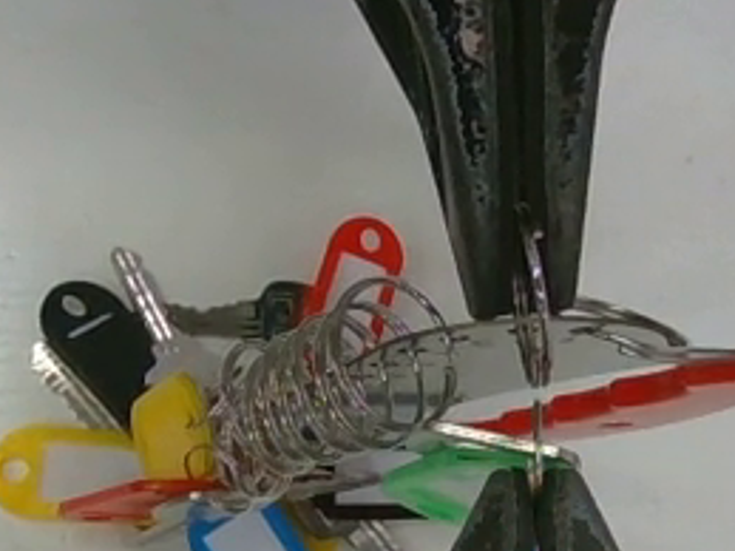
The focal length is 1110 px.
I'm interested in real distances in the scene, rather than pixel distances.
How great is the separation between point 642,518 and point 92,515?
15.2cm

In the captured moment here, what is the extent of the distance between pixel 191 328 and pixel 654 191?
154mm

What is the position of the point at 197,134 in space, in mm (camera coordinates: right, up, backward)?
(-44, 37, -313)

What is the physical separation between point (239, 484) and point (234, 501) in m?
0.011

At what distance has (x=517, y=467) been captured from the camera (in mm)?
140

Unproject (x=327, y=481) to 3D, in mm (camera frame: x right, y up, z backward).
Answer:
(-6, -35, -192)

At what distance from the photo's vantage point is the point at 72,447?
0.907ft

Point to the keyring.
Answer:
[537, 291]

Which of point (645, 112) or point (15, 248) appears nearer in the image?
point (15, 248)

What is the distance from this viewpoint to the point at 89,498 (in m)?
0.263

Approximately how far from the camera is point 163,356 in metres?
0.283

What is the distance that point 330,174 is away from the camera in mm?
321

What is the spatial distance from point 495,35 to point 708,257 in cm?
25.3

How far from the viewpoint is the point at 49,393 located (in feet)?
0.921

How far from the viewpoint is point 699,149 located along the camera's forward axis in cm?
36.4

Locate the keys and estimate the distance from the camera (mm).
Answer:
[214, 433], 220 mm

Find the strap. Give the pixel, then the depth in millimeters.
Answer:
(639, 379), 171 millimeters

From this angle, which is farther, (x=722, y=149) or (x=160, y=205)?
(x=722, y=149)

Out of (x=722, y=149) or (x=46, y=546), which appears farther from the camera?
(x=722, y=149)

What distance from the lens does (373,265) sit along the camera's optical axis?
0.307 meters
